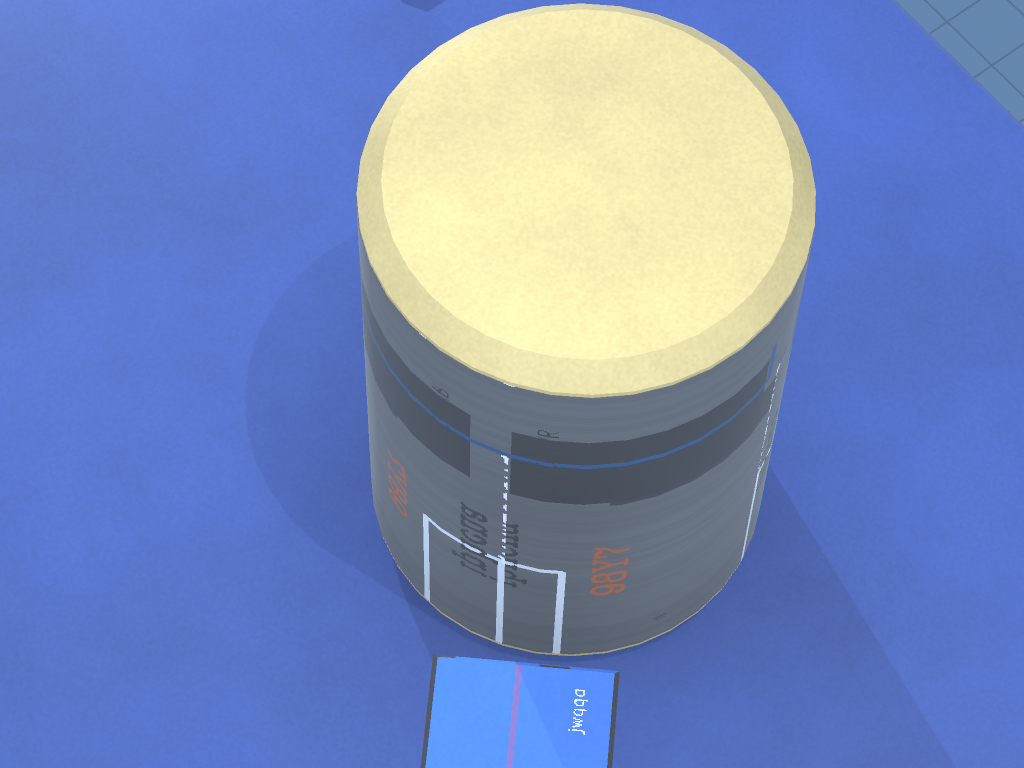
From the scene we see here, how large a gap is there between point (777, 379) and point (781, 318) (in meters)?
0.03

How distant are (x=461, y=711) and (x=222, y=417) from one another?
5.15 inches

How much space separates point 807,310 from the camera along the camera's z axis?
612 mm

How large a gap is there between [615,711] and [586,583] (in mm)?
60

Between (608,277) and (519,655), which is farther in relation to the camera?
(519,655)

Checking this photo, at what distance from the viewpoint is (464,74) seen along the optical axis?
19.88 inches

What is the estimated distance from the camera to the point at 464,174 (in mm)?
496

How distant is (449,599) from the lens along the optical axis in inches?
22.31

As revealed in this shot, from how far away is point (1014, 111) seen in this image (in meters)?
1.71

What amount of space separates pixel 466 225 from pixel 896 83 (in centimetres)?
17.4

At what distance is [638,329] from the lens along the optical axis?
0.48 meters

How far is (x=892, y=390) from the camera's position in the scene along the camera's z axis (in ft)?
1.98

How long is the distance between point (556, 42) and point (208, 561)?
13.4 cm

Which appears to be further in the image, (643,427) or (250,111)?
(250,111)

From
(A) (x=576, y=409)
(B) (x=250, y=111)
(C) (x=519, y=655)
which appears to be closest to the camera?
(A) (x=576, y=409)

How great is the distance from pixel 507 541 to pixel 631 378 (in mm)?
61

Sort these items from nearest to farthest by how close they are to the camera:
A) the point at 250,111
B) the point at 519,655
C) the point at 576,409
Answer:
the point at 576,409
the point at 519,655
the point at 250,111

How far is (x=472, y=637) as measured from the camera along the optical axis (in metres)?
0.58

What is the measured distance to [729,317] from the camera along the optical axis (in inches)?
19.07

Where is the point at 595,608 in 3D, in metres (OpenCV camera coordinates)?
(0.015, 0.040, 0.553)

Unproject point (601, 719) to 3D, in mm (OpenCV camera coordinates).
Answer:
(14, 52, 485)

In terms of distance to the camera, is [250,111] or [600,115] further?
[250,111]

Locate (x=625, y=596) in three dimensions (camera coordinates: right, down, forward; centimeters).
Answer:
(2.0, 3.8, 55.1)
